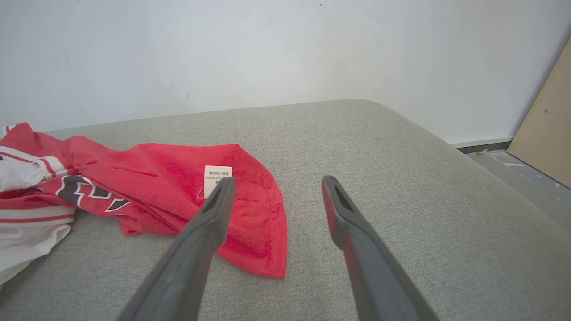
The camera sees the surface at x=439, y=18 at a depth of 23.7 inches.
The camera sees the surface at x=454, y=110 at a depth of 30.4 inches.
The camera sees the surface at x=111, y=22 at a depth of 19.8 inches.
The camera sees the surface at x=266, y=43 at a depth of 22.8 inches.
The camera sees the surface at x=312, y=56 at a depth of 24.2 inches.
The camera sees the surface at x=473, y=83 at a depth of 28.6 inches.
The depth of the surface at x=50, y=88 is 21.7 inches.
